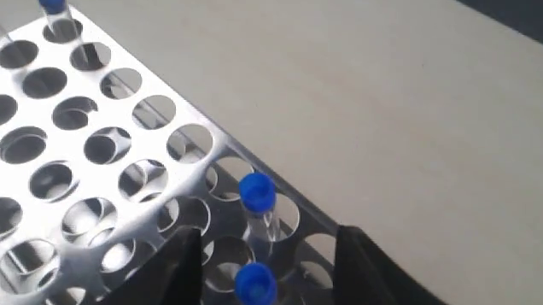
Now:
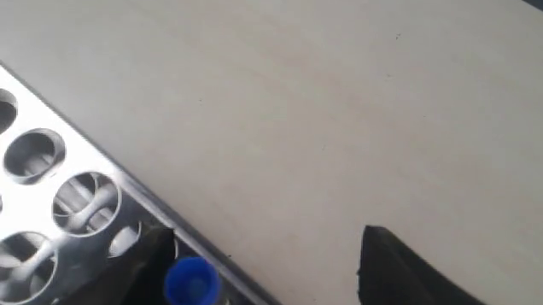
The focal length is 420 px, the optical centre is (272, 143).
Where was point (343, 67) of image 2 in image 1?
[370, 80]
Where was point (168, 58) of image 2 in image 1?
[224, 67]
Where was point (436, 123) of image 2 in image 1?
[451, 127]
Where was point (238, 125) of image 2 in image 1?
[280, 120]
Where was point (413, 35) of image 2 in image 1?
[432, 57]
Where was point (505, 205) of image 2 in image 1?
[511, 196]
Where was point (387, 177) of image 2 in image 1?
[406, 168]
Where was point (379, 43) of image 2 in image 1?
[402, 62]
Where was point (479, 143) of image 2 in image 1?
[489, 145]
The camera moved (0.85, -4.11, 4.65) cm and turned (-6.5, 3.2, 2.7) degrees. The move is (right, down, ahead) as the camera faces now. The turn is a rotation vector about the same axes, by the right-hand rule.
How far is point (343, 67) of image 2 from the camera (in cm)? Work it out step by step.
Match in image 1: (370, 80)
Lens distortion: small
Without the rotation = (370, 80) rotated by (6.5, -3.2, -2.7) degrees = (343, 27)
Parallax in y = 27 - 67 = -40 px
Pixels from centre = 27 - 143 = -116 px
Depth = (focal length · move down - pixels from centre · move ahead) / parallax = (420 · (-4.11) - (-116) · 4.65) / (-40) = (-1726.2 - (-539.4)) / (-40) = -1186.8 / (-40) = 29.7 cm
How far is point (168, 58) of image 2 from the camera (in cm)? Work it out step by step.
Match in image 1: (224, 67)
Lens distortion: small
Without the rotation = (224, 67) rotated by (6.5, -3.2, -2.7) degrees = (194, 19)
Parallax in y = 19 - 58 = -39 px
Pixels from centre = 19 - 143 = -124 px
Depth = (focal length · move down - pixels from centre · move ahead) / parallax = (420 · (-4.11) - (-124) · 4.65) / (-39) = (-1726.2 - (-576.6)) / (-39) = -1149.6 / (-39) = 29.5 cm
